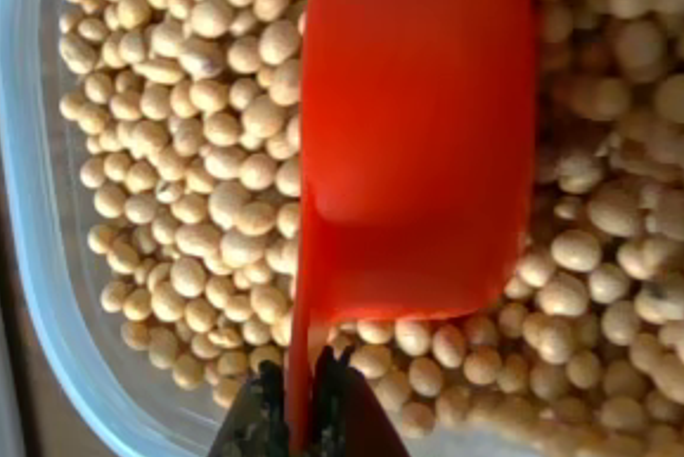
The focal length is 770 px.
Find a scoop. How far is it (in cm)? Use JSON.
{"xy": [417, 84], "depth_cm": 9.7}
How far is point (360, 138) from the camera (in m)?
0.097
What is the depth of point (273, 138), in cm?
13.4
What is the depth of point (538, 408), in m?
0.116
